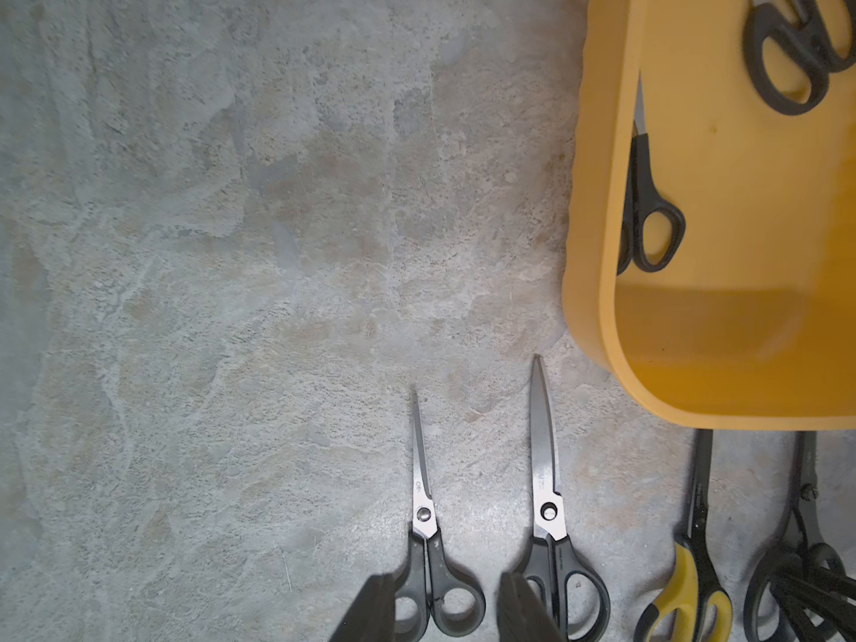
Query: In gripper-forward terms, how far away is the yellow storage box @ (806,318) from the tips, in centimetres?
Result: 13.4 cm
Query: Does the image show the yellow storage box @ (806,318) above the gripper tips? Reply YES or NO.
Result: YES
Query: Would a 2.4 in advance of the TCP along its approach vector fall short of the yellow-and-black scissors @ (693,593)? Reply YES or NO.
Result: YES
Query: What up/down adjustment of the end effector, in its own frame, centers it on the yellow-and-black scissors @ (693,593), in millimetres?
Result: 130 mm down
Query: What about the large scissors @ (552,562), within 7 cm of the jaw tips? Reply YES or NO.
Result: NO
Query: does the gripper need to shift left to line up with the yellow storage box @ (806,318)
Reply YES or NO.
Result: NO
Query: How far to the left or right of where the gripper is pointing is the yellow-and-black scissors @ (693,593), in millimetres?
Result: 142 mm right
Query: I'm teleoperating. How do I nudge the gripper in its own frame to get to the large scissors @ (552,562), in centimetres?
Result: 5.7 cm right, then 10.7 cm down, then 8.8 cm forward
